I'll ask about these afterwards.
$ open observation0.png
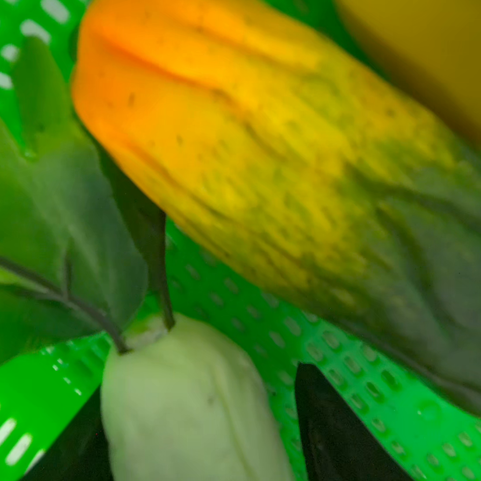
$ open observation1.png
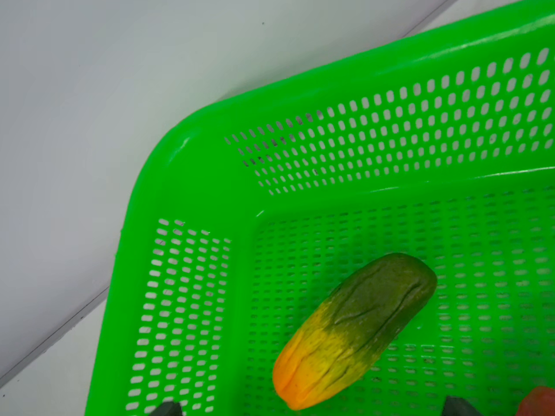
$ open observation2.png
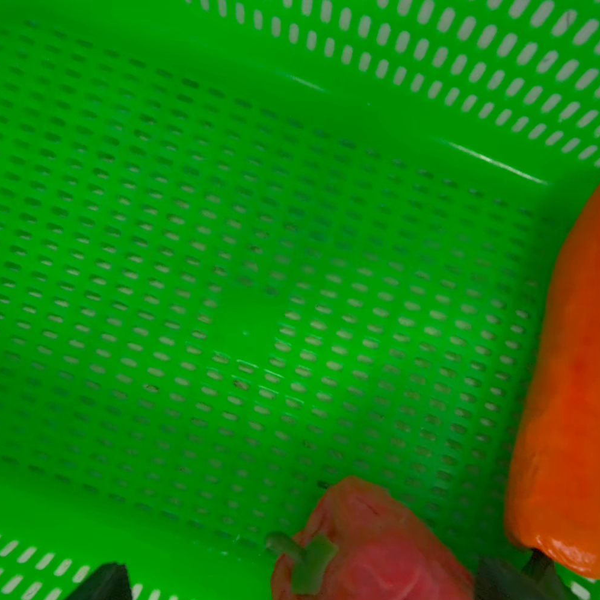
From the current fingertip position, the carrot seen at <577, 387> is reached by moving 10.7 cm right, 0.7 cm up and 6.7 cm forward.
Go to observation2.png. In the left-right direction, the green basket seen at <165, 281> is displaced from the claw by 5.4 cm left.
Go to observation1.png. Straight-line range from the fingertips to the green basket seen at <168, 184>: 18.1 cm.
